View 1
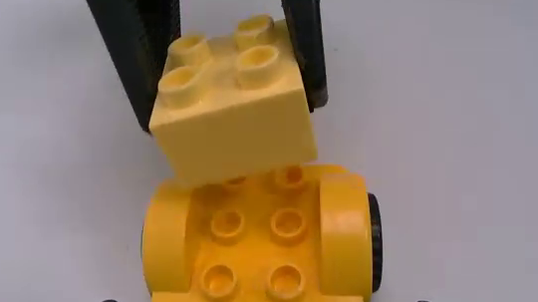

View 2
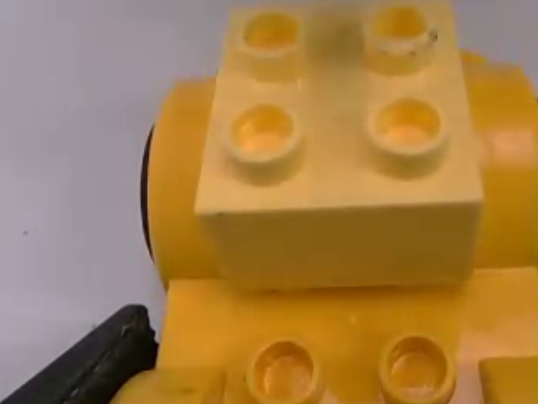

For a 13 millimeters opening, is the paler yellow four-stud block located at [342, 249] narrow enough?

no

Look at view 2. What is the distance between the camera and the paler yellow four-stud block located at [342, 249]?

Looks like 78 millimeters.

